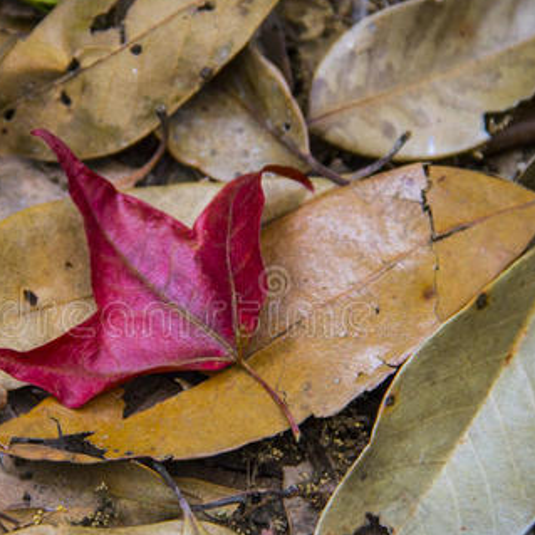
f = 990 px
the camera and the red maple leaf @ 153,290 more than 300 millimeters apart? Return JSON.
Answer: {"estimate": false}
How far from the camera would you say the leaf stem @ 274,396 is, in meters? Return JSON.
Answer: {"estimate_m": 0.168}
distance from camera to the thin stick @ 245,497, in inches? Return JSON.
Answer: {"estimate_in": 6.8}
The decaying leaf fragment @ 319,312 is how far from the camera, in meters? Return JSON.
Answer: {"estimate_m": 0.172}
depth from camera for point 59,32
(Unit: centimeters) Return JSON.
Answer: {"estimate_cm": 18.4}
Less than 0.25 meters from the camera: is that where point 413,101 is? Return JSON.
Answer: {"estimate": true}
